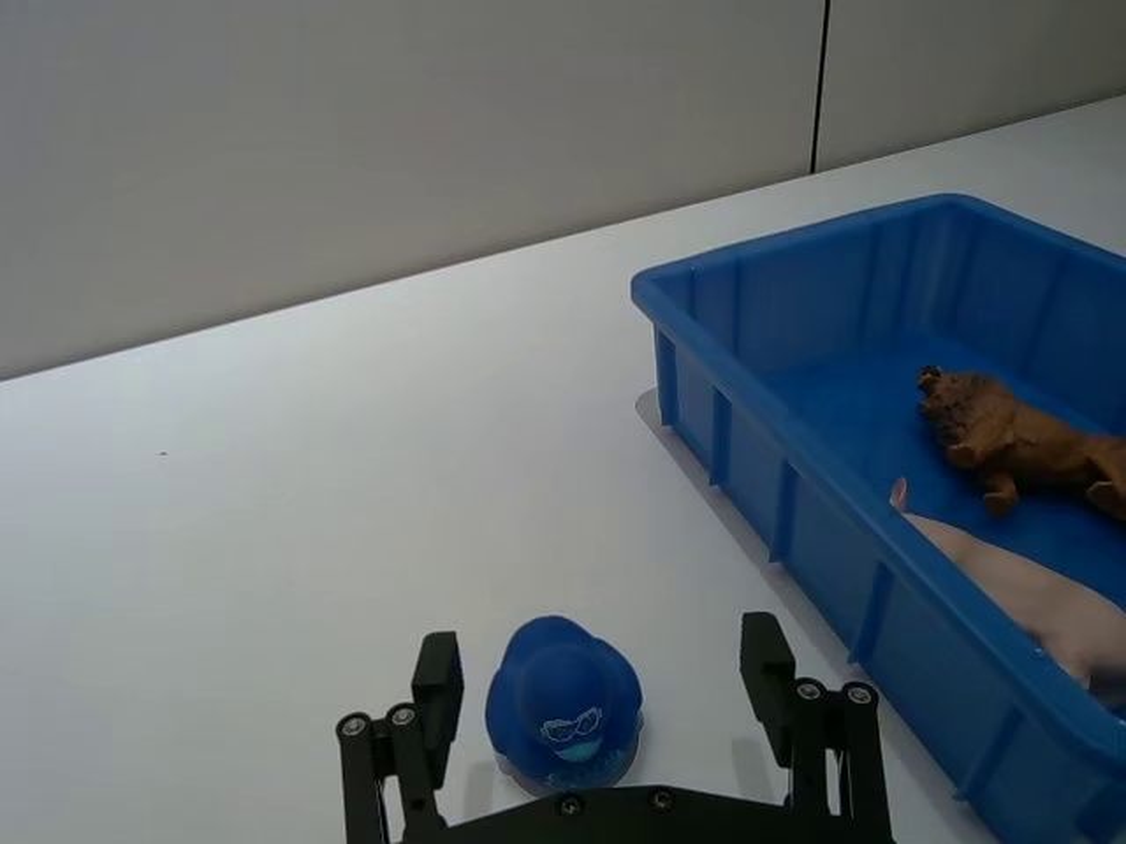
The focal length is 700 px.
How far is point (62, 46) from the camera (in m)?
0.368
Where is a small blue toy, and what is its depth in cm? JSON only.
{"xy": [563, 695], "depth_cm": 17.7}
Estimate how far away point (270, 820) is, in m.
0.205
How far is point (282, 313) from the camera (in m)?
0.454
